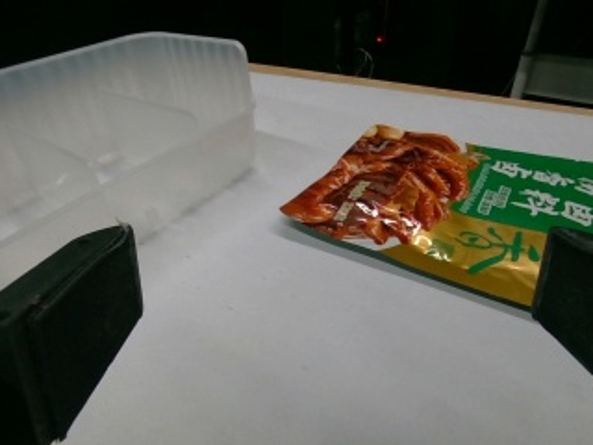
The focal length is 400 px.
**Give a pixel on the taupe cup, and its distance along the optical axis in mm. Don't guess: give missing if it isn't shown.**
missing

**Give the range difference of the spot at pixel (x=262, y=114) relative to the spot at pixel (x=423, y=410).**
259 mm

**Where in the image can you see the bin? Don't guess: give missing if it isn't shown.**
(x=65, y=158)

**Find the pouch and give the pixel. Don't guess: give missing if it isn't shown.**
(x=471, y=203)

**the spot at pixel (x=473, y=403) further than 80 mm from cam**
yes

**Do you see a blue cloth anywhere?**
no

